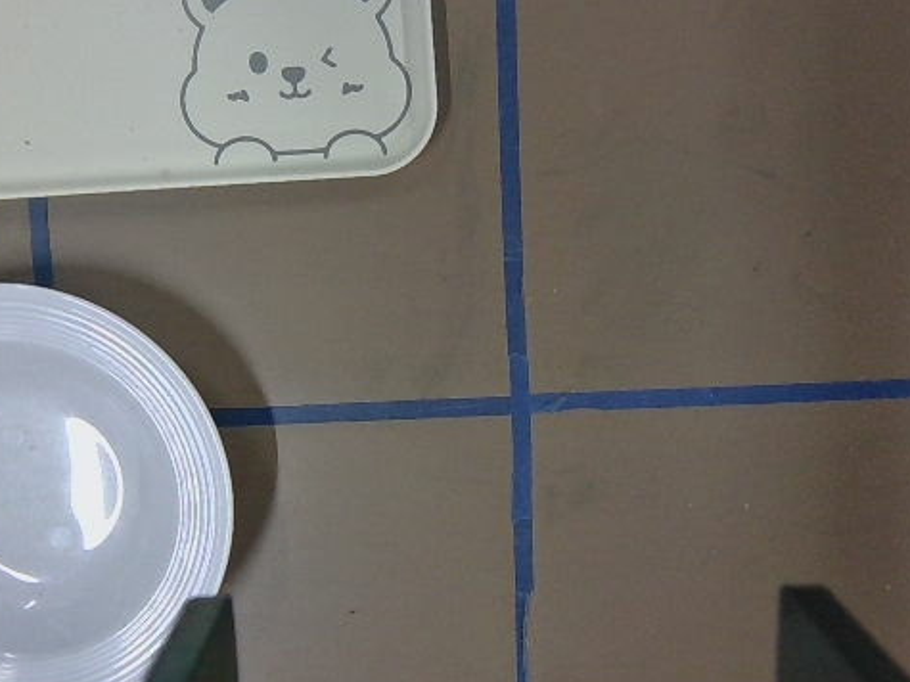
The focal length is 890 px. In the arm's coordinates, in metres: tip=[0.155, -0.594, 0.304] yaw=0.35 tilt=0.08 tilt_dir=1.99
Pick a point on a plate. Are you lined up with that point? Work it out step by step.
Plate: pixel (12, 500)
Spot straight below the gripper: (463, 379)
Gap right in the picture: about -0.240 m
Gap up in the picture: about -0.060 m
Picture right, in the arm's axes = (cos(yaw), sin(yaw)) = (cos(0.35), sin(0.35)) = (0.939, 0.343)
Picture up, in the arm's axes = (-sin(yaw), cos(yaw)) = (-0.343, 0.939)
Move = gap right * picture right + gap up * picture up = -0.240 * (0.939, 0.343) + (-0.060) * (-0.343, 0.939) = (-0.205, -0.139) m
New position = tip + move = (0.155, -0.594) + (-0.205, -0.139) = (-0.050, -0.733) m
Distance to move = sqrt((-0.205)^2 + (-0.139)^2) = 0.248 m
Lined up (within 0.02 m)? 0.248 >= 0.02, so no
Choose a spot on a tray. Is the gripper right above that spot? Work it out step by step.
Tray: pixel (108, 2)
Spot straight below the gripper: (463, 379)
Gap right in the picture: about -0.175 m
Gap up in the picture: about 0.195 m
Picture right, in the arm's axes = (cos(yaw), sin(yaw)) = (cos(0.35), sin(0.35)) = (0.939, 0.343)
Picture up, in the arm's axes = (-sin(yaw), cos(yaw)) = (-0.343, 0.939)
Move = gap right * picture right + gap up * picture up = -0.175 * (0.939, 0.343) + 0.195 * (-0.343, 0.939) = (-0.231, 0.123) m
New position = tip + move = (0.155, -0.594) + (-0.231, 0.123) = (-0.076, -0.471) m
Distance to move = sqrt((-0.231)^2 + 0.123^2) = 0.262 m
Lined up (within 0.02 m)? 0.262 >= 0.02, so no
